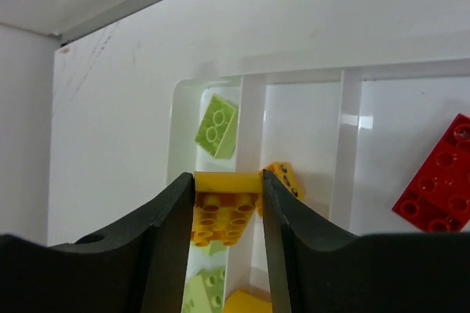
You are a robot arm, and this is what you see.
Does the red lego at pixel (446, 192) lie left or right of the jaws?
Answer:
Right.
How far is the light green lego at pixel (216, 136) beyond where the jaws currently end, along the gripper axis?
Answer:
89 mm.
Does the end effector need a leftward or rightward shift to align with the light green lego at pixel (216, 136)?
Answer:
Left.
